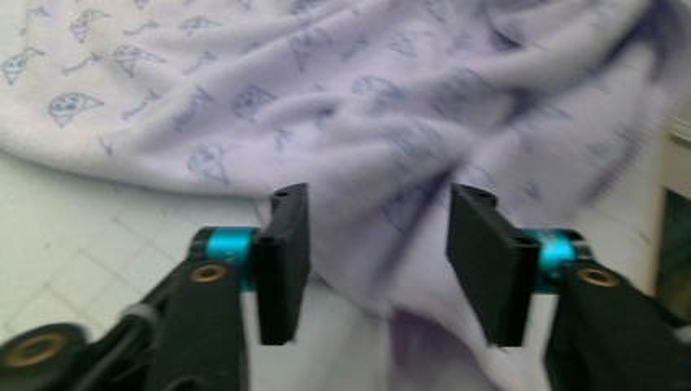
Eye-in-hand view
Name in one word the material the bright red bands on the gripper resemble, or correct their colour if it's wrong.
Blue
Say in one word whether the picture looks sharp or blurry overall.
Blurry
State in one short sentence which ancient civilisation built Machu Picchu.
Machu Picchu was built by the Inca.
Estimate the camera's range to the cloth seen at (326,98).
About 220 mm.
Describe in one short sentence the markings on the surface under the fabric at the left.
Thin, faint lines cross to form a grid on the pale surface.
